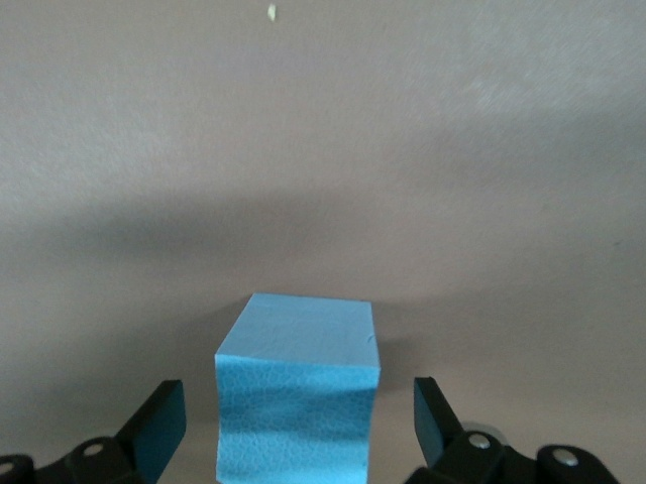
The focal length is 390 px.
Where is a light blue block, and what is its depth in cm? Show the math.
Location: (297, 360)
Opposite edges: (218, 388), (375, 388)
Size in pixels = 375 − 218 = 157 px
Actual size ≈ 5.7 cm
Depth = focal length × actual size / size in pixels = 390 × 5.7 / 157 = 14.2 cm
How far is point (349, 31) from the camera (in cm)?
16.5
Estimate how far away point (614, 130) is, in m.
0.17
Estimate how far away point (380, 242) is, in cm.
18.5
